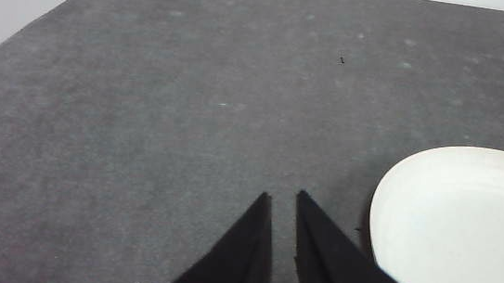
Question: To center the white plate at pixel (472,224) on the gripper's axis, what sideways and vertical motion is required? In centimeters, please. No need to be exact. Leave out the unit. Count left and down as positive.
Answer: (-13, 11)

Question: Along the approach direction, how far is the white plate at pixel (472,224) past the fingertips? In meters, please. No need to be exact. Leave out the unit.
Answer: 0.14

